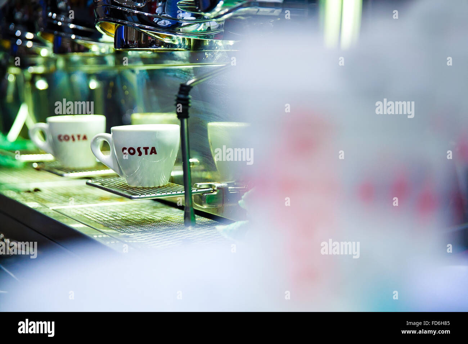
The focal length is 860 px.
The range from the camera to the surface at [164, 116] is 47.4 inches.
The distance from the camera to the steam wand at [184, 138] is 37.9 inches.
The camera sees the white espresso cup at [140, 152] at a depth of 39.9 inches.
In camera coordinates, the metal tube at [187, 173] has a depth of 38.2 inches.
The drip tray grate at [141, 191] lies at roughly 39.5 inches from the camera.
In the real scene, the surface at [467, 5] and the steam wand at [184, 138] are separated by 13.3 inches, point to point.
